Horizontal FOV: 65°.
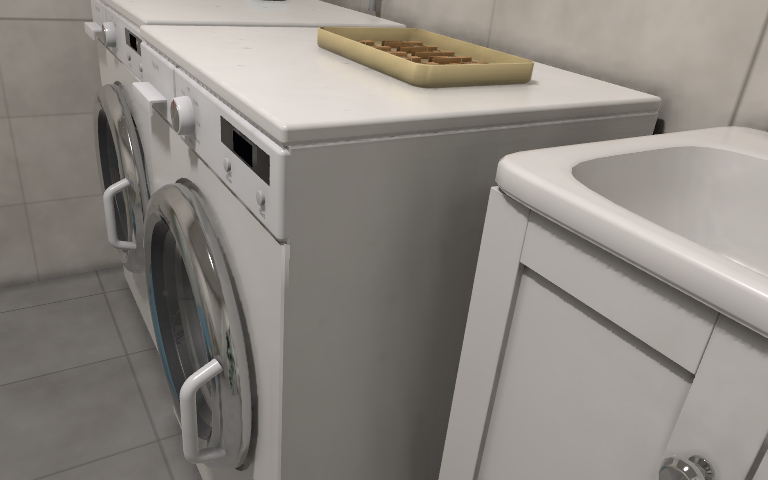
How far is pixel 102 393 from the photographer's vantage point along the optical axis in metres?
1.424

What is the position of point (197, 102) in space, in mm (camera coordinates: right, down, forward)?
(-239, -176, 776)

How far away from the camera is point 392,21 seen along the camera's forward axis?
1.362m

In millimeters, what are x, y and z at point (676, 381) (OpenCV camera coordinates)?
(219, 106, 452)

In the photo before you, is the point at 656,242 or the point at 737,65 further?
the point at 737,65

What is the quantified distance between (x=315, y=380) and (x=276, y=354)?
0.212 ft

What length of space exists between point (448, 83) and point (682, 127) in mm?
357

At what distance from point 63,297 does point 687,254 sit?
69.84 inches

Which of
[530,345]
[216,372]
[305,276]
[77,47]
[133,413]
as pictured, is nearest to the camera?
[530,345]

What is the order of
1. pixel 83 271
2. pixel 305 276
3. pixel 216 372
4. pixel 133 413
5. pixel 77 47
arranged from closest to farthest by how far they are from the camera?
1. pixel 305 276
2. pixel 216 372
3. pixel 133 413
4. pixel 77 47
5. pixel 83 271

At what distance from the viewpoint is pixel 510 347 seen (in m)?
0.607

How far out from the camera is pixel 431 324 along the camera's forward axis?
788mm

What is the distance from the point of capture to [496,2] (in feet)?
3.693

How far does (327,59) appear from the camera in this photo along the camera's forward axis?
0.874 m

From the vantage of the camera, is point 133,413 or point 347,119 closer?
point 347,119

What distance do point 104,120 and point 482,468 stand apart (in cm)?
124.2

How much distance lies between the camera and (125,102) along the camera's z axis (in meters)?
1.297

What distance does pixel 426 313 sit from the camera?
2.539 ft

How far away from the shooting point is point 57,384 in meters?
1.437

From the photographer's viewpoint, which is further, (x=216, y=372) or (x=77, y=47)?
(x=77, y=47)

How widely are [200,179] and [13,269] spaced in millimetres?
1267

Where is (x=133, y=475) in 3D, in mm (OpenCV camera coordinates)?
(-506, 476, 1223)

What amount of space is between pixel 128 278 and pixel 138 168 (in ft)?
2.144
